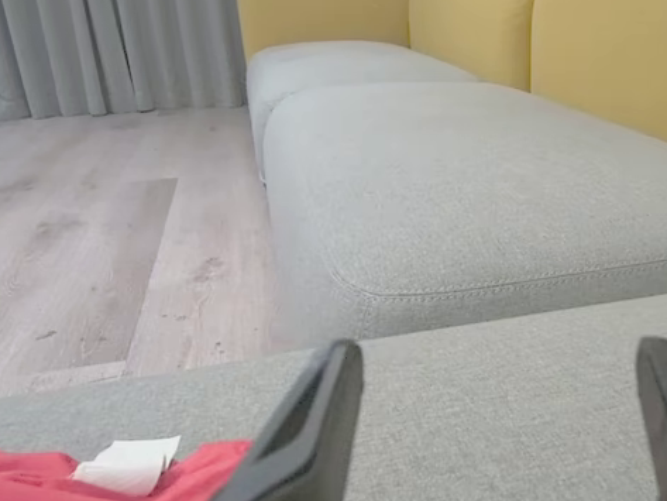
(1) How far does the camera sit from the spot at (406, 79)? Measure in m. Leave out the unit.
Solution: 1.60
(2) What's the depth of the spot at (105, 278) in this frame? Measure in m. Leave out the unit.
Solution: 1.56
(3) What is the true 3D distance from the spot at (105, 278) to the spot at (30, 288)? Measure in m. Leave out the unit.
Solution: 0.14
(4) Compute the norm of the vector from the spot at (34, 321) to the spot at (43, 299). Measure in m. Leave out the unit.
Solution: 0.11
